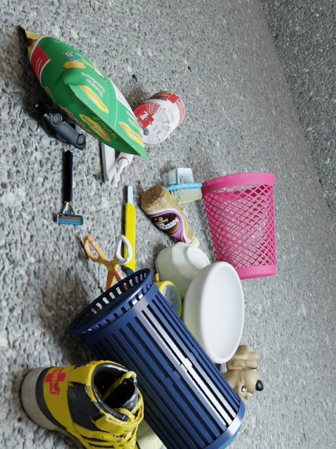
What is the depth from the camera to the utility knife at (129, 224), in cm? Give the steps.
Edges: (129, 185), (129, 273)
Actual size across the line of sight ~ 15.8 cm
Size in pixels = 273 - 185 = 88 px
Focal length ~ 570 px
Depth = focal length * actual size / size in pixels = 570 * 15.8 / 88 = 102.3 cm
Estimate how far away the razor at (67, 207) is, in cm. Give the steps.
Edges: (71, 152), (63, 224)
Actual size across the line of sight ~ 11.4 cm
Size in pixels = sqrt((71 - 63)**2 + (224 - 152)**2) = 72 px
Depth = focal length * actual size / size in pixels = 570 * 11.4 / 72 = 90.2 cm
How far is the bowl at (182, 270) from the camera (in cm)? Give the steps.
Edges: (189, 244), (162, 280)
Actual size across the line of sight ~ 8.7 cm
Size in pixels = sqrt((189 - 162)**2 + (280 - 244)**2) = 45 px
Depth = focal length * actual size / size in pixels = 570 * 8.7 / 45 = 110.2 cm
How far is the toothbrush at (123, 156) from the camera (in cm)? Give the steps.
Edges: (123, 123), (113, 186)
Actual size across the line of sight ~ 12.0 cm
Size in pixels = sqrt((123 - 113)**2 + (186 - 123)**2) = 64 px
Depth = focal length * actual size / size in pixels = 570 * 12.0 / 64 = 106.9 cm
